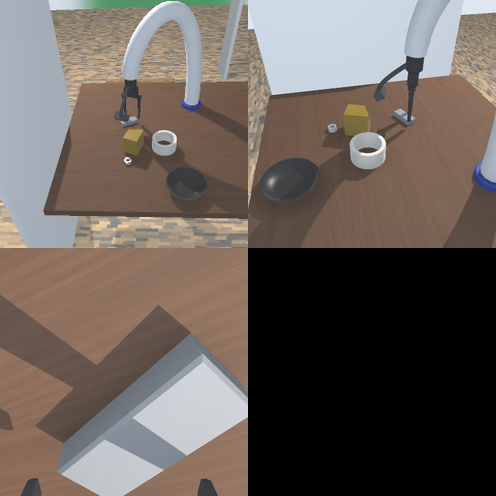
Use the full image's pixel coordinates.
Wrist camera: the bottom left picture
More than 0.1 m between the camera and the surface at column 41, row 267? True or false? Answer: False
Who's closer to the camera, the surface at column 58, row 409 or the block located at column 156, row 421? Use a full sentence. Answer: Comparing the surface at column 58, row 409 and the block located at column 156, row 421, the smaller distance from the camera belongs to the block located at column 156, row 421.
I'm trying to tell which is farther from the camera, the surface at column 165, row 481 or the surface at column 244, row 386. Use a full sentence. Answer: Comparing the surface at column 244, row 386 and the surface at column 165, row 481, the more distant object is the surface at column 165, row 481.
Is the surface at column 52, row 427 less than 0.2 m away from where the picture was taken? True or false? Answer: True
